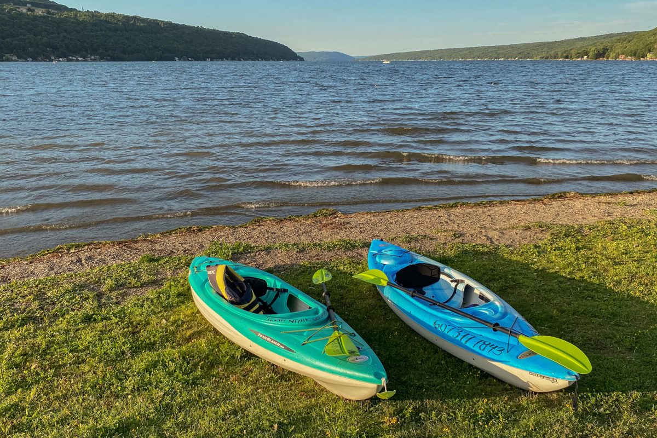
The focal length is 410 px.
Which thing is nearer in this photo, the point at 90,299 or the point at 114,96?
the point at 90,299

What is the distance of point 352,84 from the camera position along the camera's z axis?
55.7 meters

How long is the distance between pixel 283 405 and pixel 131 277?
472cm

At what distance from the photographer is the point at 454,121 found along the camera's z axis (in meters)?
26.7

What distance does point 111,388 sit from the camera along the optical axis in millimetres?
5184

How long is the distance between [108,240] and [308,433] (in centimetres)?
906

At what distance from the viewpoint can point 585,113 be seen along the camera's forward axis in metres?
29.7

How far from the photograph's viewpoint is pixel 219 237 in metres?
10.5

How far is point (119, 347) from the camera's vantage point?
5918mm

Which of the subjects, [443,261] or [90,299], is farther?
[443,261]

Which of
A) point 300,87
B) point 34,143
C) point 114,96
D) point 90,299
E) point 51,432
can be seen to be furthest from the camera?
point 300,87

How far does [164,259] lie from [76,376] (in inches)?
147

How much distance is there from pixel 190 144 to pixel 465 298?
676 inches

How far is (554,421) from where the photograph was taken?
4.66 m

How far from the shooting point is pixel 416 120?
26531mm

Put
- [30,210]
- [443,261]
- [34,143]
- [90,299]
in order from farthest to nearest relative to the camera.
[34,143], [30,210], [443,261], [90,299]

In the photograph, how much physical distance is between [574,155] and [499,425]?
18344 millimetres

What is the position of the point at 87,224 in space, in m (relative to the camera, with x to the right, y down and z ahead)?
(-7.24, 0.16, 12.24)

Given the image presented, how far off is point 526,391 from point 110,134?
75.8ft

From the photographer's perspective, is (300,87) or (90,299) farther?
(300,87)

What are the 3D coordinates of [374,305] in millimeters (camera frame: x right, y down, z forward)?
(798, 1505, 7098)

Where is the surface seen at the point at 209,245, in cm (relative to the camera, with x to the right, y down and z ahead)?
(-289, 63, 988)

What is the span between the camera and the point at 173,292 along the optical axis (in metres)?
7.36
